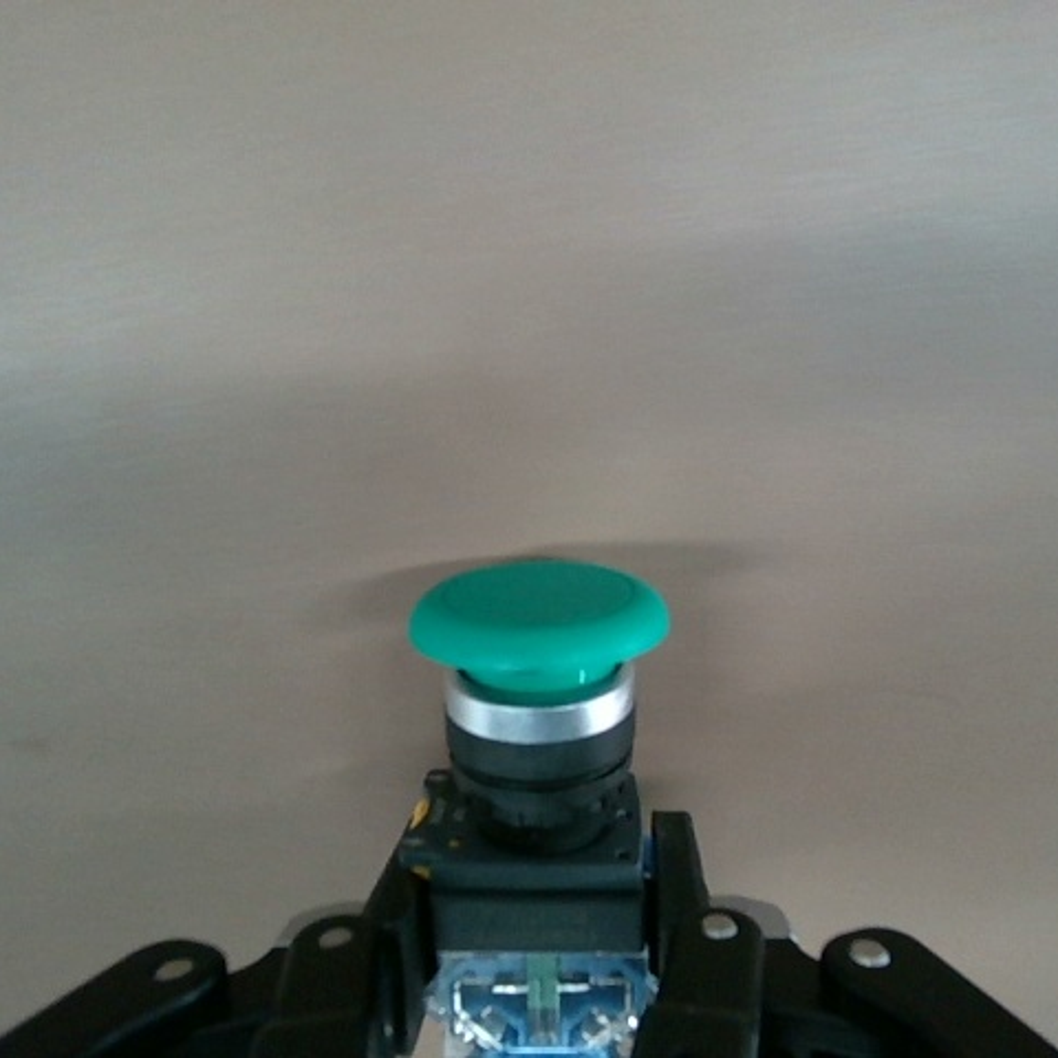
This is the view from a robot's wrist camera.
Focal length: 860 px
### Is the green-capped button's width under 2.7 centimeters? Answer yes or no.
no

